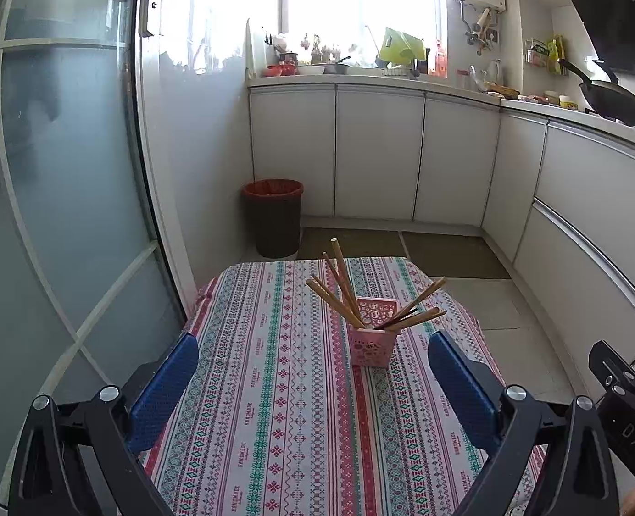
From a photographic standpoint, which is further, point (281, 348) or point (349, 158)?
point (349, 158)

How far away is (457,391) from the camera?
0.275 ft

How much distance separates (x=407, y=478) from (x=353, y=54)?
79.96 inches

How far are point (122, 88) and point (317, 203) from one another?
1.152 meters

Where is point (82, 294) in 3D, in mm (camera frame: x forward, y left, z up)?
(291, 328, -52)

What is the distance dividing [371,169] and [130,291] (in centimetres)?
116.4

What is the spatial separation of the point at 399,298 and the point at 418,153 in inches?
34.87

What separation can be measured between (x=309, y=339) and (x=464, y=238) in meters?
1.245

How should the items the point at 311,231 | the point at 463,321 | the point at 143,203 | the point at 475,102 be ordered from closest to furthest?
the point at 143,203 < the point at 463,321 < the point at 475,102 < the point at 311,231

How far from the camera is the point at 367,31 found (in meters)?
1.397

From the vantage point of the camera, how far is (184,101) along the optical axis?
64.8 centimetres

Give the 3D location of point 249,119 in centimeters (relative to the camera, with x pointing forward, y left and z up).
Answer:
(121.2, 32.4, 65.9)

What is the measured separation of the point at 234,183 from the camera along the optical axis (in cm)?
112.2

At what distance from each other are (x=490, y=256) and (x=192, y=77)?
150.4 cm

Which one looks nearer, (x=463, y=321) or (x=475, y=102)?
(x=463, y=321)

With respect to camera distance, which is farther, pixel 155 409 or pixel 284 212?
pixel 284 212

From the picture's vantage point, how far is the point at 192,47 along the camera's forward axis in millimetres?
607

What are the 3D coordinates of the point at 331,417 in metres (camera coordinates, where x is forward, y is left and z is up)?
(0.389, -0.021, -0.246)

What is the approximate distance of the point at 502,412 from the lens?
6.1 centimetres

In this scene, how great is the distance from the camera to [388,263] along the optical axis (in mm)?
734

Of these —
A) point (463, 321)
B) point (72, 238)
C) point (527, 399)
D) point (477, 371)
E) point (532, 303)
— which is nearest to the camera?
point (527, 399)

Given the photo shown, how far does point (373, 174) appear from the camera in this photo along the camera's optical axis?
4.295 feet

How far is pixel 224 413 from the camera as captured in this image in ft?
1.266
